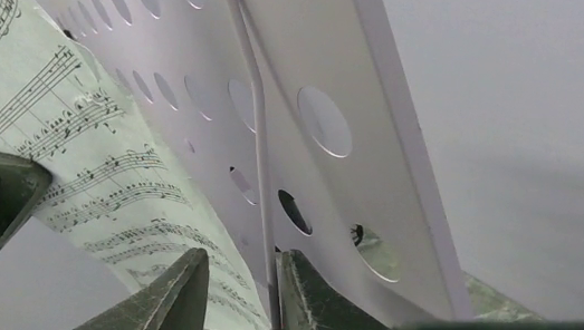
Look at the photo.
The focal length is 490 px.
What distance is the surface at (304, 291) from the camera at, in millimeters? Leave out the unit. 104
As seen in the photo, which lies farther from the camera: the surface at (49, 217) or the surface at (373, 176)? surface at (49, 217)
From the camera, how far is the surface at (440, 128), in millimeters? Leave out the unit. 661
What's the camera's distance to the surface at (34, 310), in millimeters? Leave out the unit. 816
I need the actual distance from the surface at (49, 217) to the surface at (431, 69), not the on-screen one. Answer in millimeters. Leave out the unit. 477
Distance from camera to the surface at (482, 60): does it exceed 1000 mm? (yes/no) no
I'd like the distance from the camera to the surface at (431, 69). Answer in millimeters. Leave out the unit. 607
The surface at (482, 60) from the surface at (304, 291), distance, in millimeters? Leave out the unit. 492
